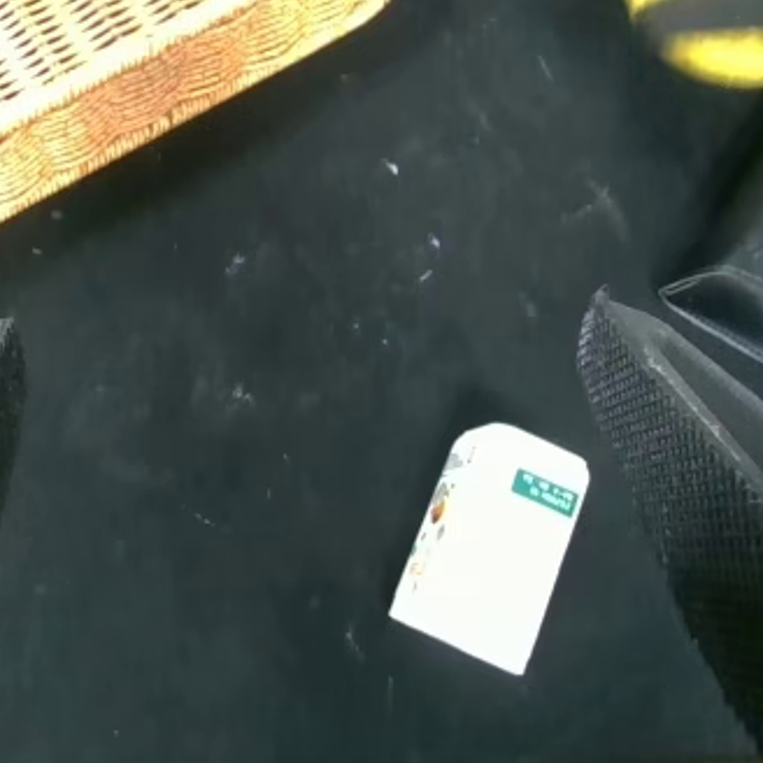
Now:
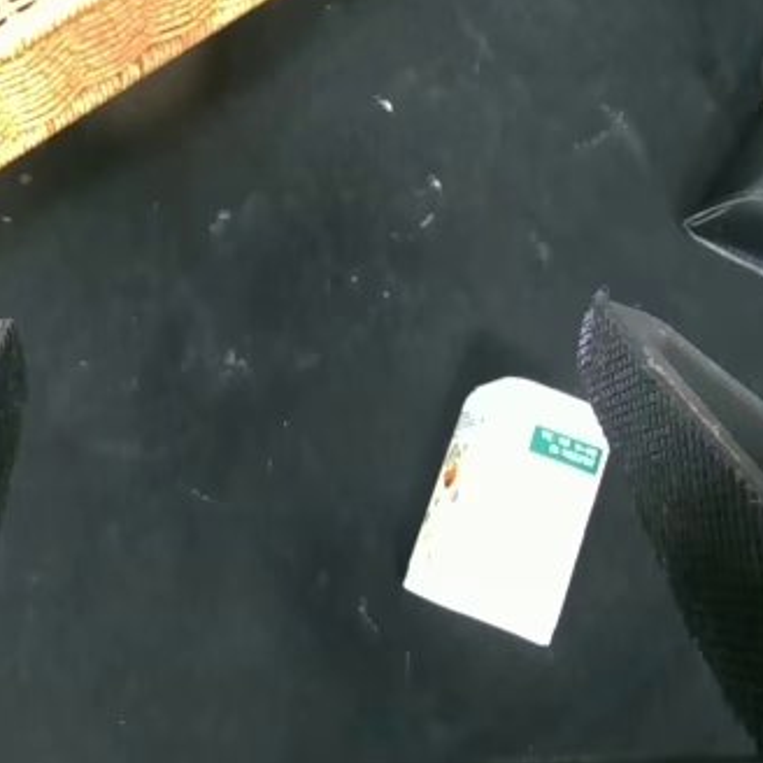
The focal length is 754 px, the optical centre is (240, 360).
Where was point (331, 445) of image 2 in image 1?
[327, 478]
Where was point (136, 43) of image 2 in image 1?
[168, 98]
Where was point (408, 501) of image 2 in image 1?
[396, 534]
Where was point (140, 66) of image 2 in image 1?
[170, 118]
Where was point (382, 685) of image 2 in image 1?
[365, 708]
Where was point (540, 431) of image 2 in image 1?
[522, 474]
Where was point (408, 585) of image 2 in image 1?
[393, 613]
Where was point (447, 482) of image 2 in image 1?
[434, 518]
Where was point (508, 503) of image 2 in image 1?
[490, 539]
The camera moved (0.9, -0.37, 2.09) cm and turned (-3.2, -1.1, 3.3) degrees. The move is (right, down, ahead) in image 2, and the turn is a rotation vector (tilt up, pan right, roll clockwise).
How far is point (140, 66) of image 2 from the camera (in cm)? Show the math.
In image 1: (170, 118)
Lens distortion: small
Corrected for the turn = (170, 118) rotated by (3.2, 1.1, -3.3) degrees = (168, 75)
Parallax in x = 168 - 140 = 28 px
Pixels from centre = 168 - 240 = -72 px
Depth = (focal length * move right - pixels from centre * move ahead) / parallax = (754 * 0.9 - (-72) * 2.09) / 28 = (678.6 - (-150.48)) / 28 = 829.08 / 28 = 29.6 cm
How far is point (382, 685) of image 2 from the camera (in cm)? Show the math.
In image 1: (365, 708)
Lens distortion: small
Corrected for the turn = (365, 708) rotated by (3.2, 1.1, -3.3) degrees = (395, 651)
Parallax in y = 651 - 685 = -34 px
Pixels from centre = 651 - 360 = 291 px
Depth = (focal length * move down - pixels from centre * move ahead) / parallax = (754 * (-0.37) - 291 * 2.09) / (-34) = (-278.98 - 608.19) / (-34) = -887.17 / (-34) = 26.1 cm
